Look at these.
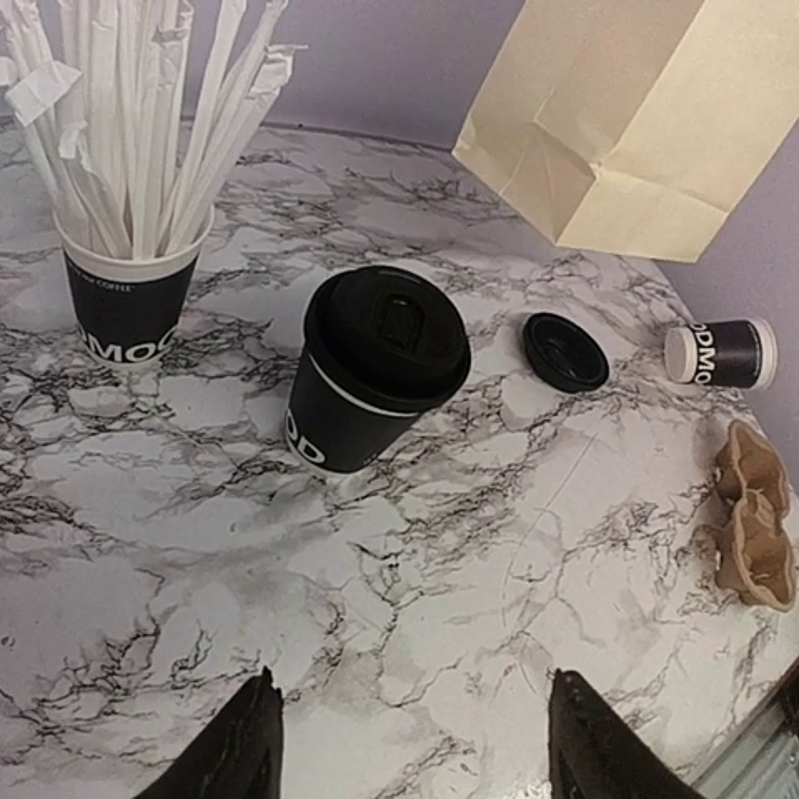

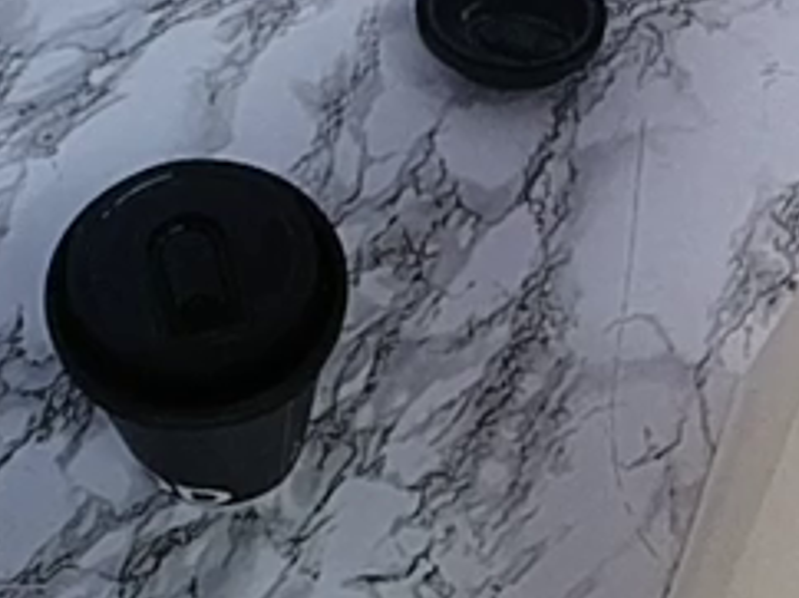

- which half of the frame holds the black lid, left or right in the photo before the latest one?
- Right.
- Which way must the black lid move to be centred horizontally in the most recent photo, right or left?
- Right.
